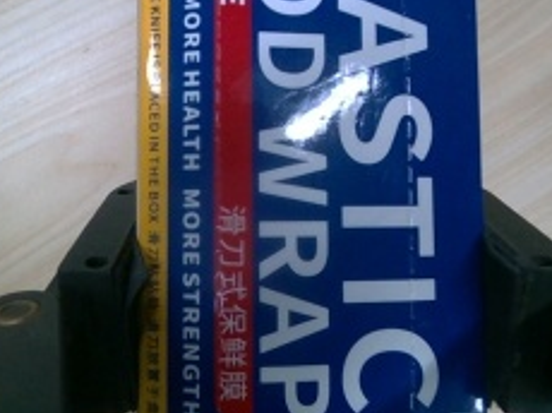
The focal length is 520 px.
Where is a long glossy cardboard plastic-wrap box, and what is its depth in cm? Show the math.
Position in the image: (310, 217)
Opposite edges: (140, 182), (478, 182)
Span in pixels = 478 - 140 = 338 px
Actual span ≈ 5.3 cm
Depth = focal length · actual span / span in pixels = 520 · 5.3 / 338 = 8.2 cm
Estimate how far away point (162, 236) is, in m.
0.079
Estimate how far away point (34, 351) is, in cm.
5.9
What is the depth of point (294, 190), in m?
0.080
